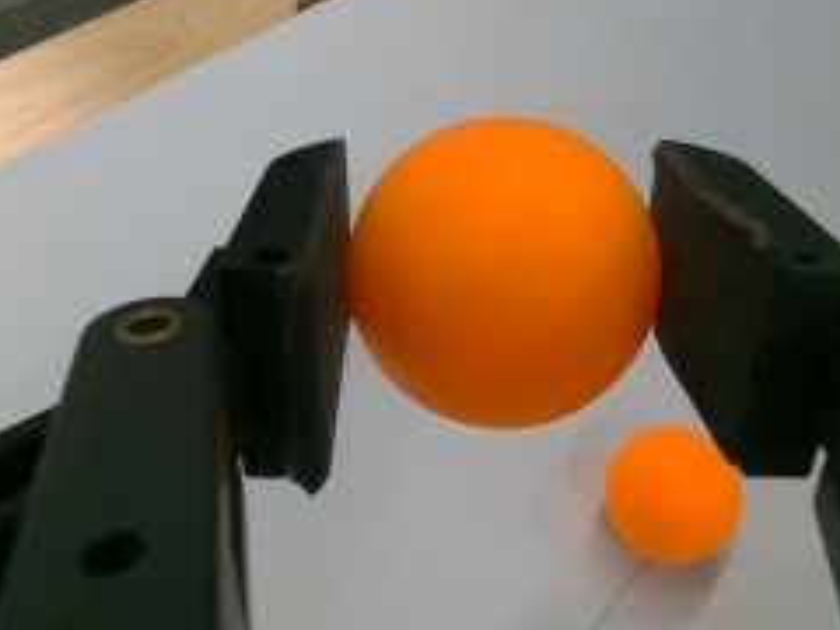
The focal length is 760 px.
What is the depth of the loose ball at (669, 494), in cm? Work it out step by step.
Actual size ≈ 3.9 cm
Opposite edges: (621, 446), (722, 547)
Size in the image = √((722 - 621)² + (547 - 446)²) = 143 px
Depth = focal length × actual size / size in the image = 760 × 3.9 / 143 = 20.7 cm
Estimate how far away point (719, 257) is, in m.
0.09
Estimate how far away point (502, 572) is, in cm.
23.2
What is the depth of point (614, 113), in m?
0.37
